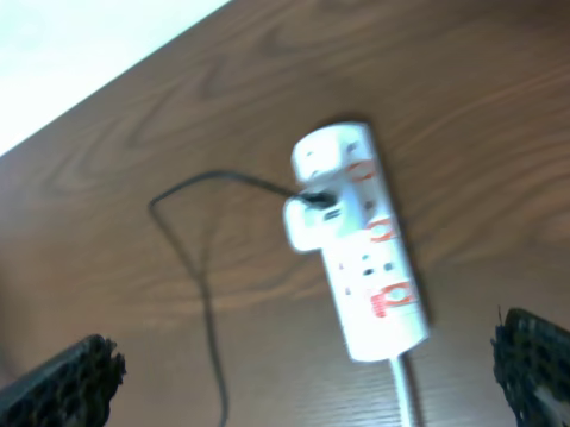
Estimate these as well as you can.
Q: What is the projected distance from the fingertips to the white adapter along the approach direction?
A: About 7.9 inches.
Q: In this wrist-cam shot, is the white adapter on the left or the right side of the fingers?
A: Right.
